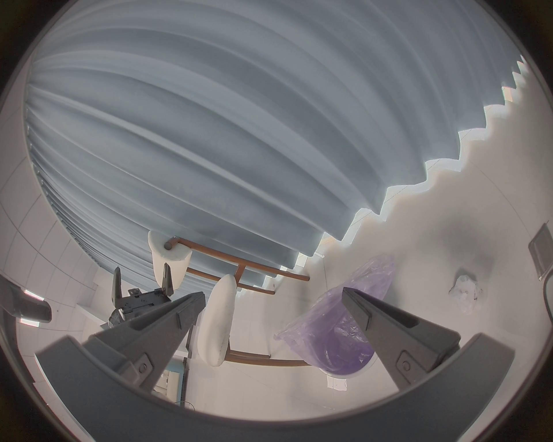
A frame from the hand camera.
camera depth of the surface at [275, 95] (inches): 12.1
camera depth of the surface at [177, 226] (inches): 27.3
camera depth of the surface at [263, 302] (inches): 40.7
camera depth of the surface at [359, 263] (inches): 22.2
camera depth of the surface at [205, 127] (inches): 14.9
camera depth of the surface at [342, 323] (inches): 11.0
